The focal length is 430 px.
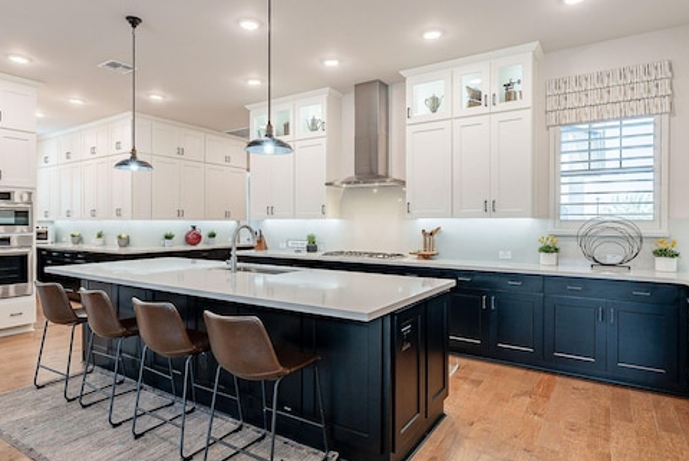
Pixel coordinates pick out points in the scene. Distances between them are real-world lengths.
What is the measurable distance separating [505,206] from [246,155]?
5.39 m

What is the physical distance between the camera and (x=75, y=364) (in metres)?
3.88

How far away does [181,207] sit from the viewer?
696 cm

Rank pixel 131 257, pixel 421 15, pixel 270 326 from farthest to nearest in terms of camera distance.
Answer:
pixel 131 257 > pixel 421 15 > pixel 270 326

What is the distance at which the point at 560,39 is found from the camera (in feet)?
12.8

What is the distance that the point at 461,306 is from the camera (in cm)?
416

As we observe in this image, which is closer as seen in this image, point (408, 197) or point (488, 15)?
point (488, 15)

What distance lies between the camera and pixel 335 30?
144 inches

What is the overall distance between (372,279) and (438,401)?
90cm

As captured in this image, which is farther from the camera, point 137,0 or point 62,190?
point 62,190

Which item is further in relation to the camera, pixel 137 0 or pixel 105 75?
pixel 105 75

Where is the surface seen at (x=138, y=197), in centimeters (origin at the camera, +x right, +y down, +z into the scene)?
(-310, -50, 634)

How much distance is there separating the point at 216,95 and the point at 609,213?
4632 millimetres

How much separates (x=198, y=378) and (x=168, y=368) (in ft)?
1.26

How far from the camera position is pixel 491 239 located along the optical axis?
181 inches

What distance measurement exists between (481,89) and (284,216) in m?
2.83

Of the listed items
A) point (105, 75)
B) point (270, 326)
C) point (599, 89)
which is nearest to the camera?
point (270, 326)

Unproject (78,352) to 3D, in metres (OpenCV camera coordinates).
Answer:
(-2.64, 1.21, 4.19)

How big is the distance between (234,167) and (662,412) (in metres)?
6.94

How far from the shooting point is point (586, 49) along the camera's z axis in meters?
4.07

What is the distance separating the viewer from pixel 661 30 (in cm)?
376

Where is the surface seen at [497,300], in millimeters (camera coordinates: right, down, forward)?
(1381, 635, 3981)

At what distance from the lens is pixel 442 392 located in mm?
2913
